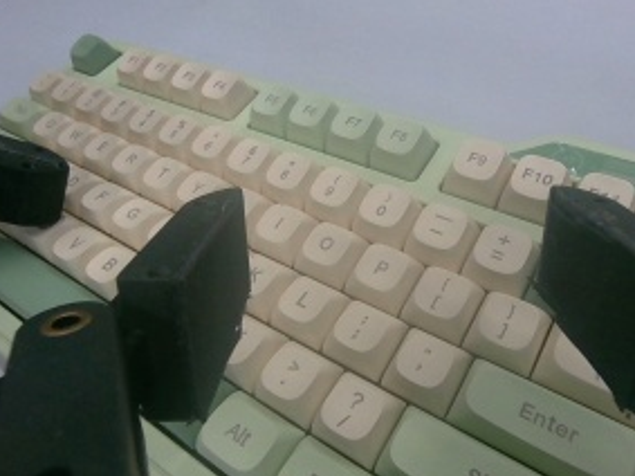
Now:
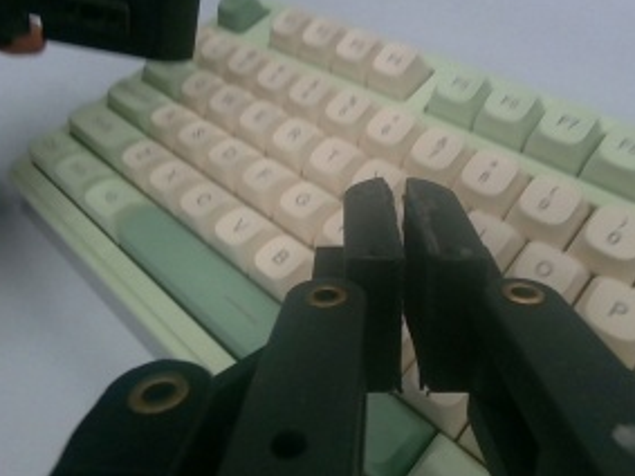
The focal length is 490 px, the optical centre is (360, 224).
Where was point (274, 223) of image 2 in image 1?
[109, 236]
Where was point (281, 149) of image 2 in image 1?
[119, 172]
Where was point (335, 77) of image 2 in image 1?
[174, 105]
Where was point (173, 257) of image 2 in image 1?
[15, 279]
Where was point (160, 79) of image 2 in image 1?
[14, 124]
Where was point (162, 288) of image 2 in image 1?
[6, 309]
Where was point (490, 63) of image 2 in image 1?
[330, 81]
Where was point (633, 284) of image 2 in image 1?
[401, 246]
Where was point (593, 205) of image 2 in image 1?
[376, 187]
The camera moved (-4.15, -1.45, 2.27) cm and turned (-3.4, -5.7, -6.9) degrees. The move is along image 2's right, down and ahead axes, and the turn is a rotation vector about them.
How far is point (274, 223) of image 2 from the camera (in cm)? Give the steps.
In image 1: (109, 236)
Lens distortion: small
Without the rotation = (109, 236) rotated by (3.4, 5.7, 6.9) degrees = (169, 181)
Disparity in x = 169 − 274 = -105 px
Pixels from centre = 169 − 360 = -191 px
Depth = (focal length × move right − pixels from centre × move ahead) / disparity = (490 × (-4.15) − (-191) × 2.27) / (-105) = (-2033.5 − (-433.57)) / (-105) = -1599.93 / (-105) = 15.2 cm
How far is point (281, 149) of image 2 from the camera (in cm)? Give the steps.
In image 1: (119, 172)
Lens distortion: small
Without the rotation = (119, 172) rotated by (3.4, 5.7, 6.9) degrees = (184, 120)
Disparity in x = 184 − 281 = -97 px
Pixels from centre = 184 − 360 = -176 px
Depth = (focal length × move right − pixels from centre × move ahead) / disparity = (490 × (-4.15) − (-176) × 2.27) / (-97) = (-2033.5 − (-399.52)) / (-97) = -1633.98 / (-97) = 16.8 cm
